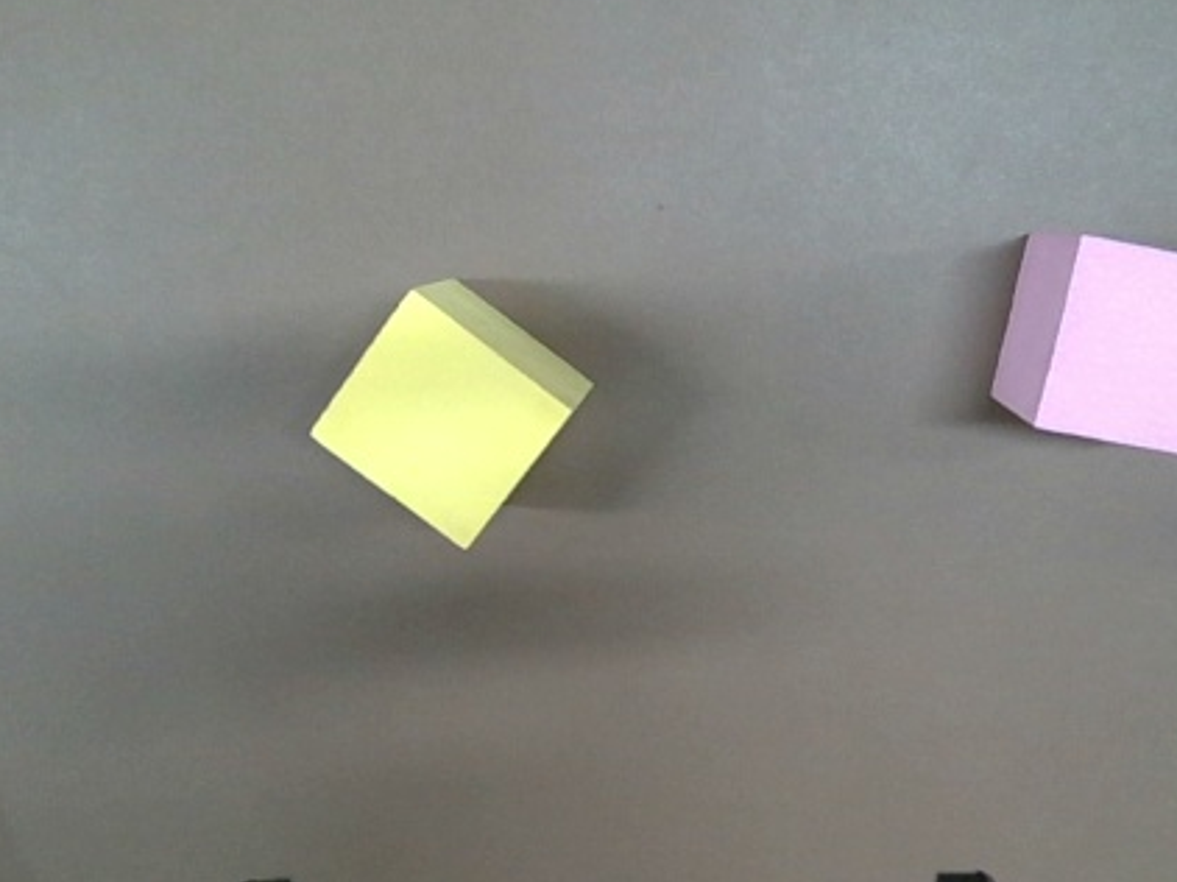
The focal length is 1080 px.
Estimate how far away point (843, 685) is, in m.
0.426
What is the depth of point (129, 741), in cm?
44.2
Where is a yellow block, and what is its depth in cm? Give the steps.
Location: (447, 408)
Opposite edges: (370, 348), (528, 467)
Span in pixels = sqrt((528 - 370)^2 + (467 - 348)^2) = 198 px
Real span: about 6.2 cm
Depth = focal length * real span / span in pixels = 1080 * 6.2 / 198 = 33.8 cm
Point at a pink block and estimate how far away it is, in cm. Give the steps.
Location: (1128, 336)
Opposite edges: (1109, 439), (1146, 247)
Span in pixels = sqrt((1146 - 1109)^2 + (439 - 247)^2) = 196 px
Real span: about 5.9 cm
Depth = focal length * real span / span in pixels = 1080 * 5.9 / 196 = 32.5 cm
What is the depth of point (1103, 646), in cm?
41.9
